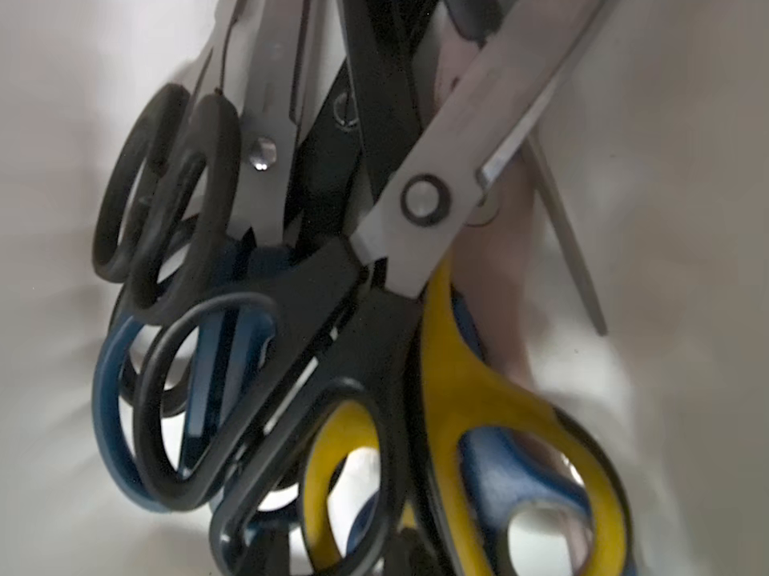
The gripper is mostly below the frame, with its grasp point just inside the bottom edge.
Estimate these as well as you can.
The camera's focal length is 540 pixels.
Input: Is the fingertip distance to the scissors seen at x=340, y=304 shorter than 6 centimetres?
Output: Yes.
